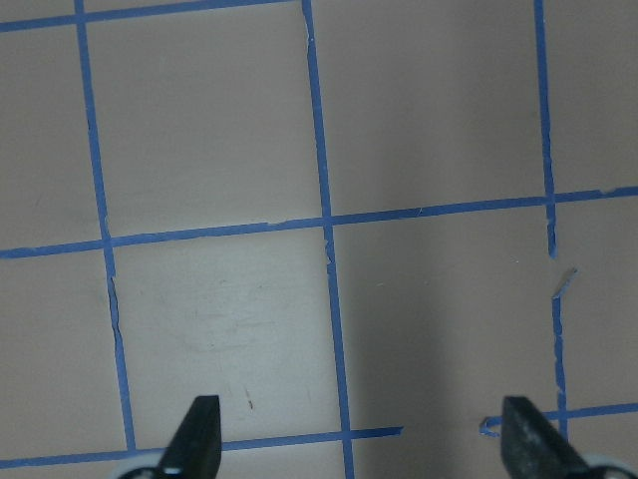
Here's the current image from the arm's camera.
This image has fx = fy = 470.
1. Need depth of the spot at pixel (217,328) from the camera. Measure in centimetres. A rough figure will do.
About 51 centimeters
2. Camera distance of the spot at pixel (382,30), in centimetres? A rough figure will do.
About 48 centimeters
3. Please estimate how far the spot at pixel (522,176) lies from the spot at pixel (217,328). Measure in centimetres. A rough figure will do.
About 37 centimeters
4. What's the depth of the spot at pixel (126,148) in this frame, in centimetres? A rough figure will do.
About 49 centimeters
5. How far is it from the spot at pixel (126,148) over to the spot at pixel (483,459), in centimetres? A rough figure will do.
About 52 centimeters
6. In this picture, how far from the camera is the spot at pixel (483,459), in centimetres? A rough figure will do.
About 53 centimeters
7. Tell me the distance from the camera to the spot at pixel (222,159). Measure in centimetres. A rough figure will do.
About 49 centimeters
